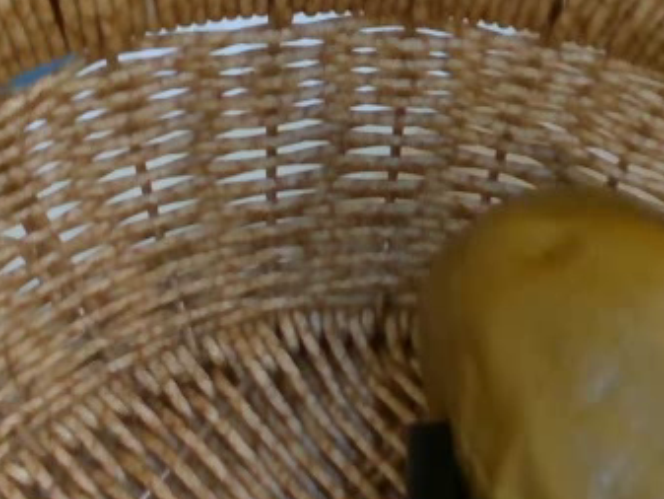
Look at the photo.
From where the camera is, is the potato at (635, 436) the more distant one compared to the woven basket wall at (162, 196)?
(A) No
(B) Yes
Answer:
(A) No
What's the z-distance of point (369, 34) from the camera?
(A) 21cm
(B) 71cm
(C) 38cm
Answer:
(A) 21cm
Find the depth of point (290, 0).
(A) 20cm
(B) 13cm
(C) 31cm
Answer:
(A) 20cm
So how far is the potato at (635, 436) from the woven basket wall at (162, 196)?
(A) 4cm
(B) 17cm
(C) 6cm
(D) 10cm
Answer:
(D) 10cm
Point (483, 346) vs point (194, 58): is the first one farther from the camera?
(A) Yes
(B) No
Answer:
(B) No
the depth at point (548, 156)?
(A) 22cm
(B) 32cm
Answer:
(A) 22cm
